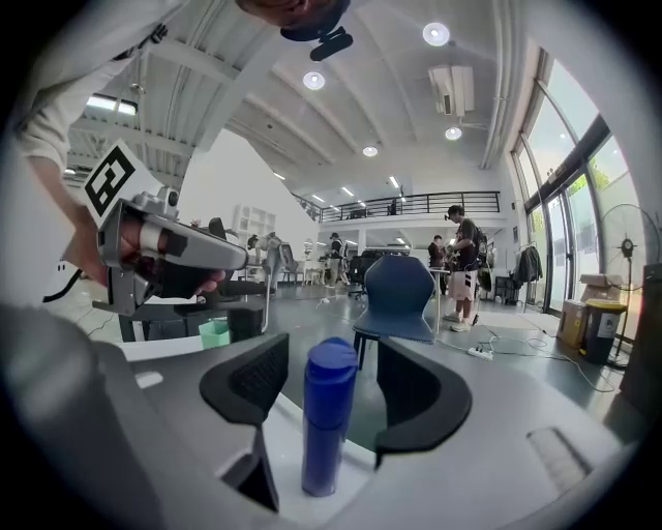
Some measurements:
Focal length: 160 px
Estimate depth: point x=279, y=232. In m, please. I'd say 4.140 meters.
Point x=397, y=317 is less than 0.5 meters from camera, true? no
